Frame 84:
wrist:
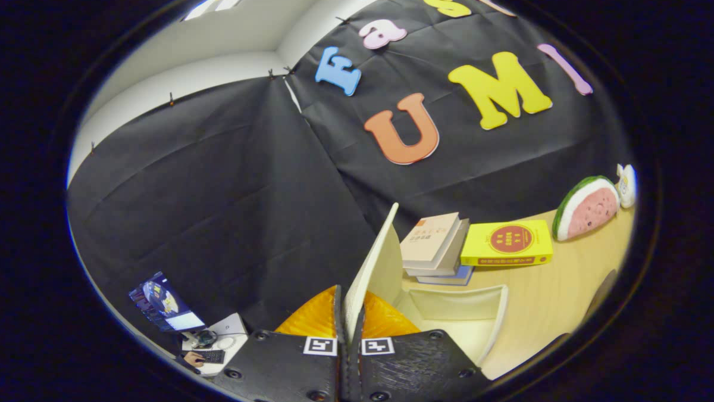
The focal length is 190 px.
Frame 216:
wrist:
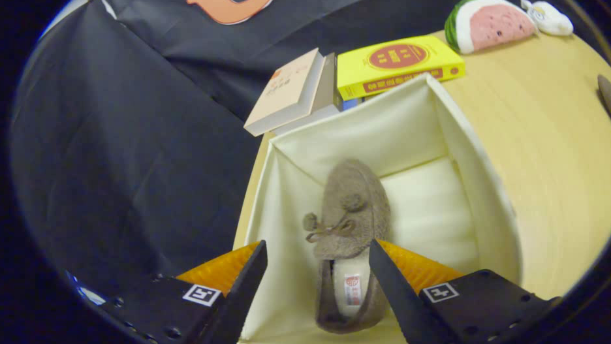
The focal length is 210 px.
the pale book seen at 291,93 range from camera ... 40.7 cm
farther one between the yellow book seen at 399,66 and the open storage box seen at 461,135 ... The yellow book
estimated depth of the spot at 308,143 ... 23.2 cm
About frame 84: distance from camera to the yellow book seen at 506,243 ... 38.7 cm
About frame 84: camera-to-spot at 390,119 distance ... 80.8 cm
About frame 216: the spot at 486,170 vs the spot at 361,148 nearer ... The spot at 486,170
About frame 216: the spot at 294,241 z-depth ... 22.4 cm
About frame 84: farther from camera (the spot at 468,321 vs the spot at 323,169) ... The spot at 323,169
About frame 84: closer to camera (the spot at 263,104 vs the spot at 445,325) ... The spot at 445,325
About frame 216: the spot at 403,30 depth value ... 49.6 cm
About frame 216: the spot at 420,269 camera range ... 9.5 cm
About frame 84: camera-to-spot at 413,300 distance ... 32.7 cm
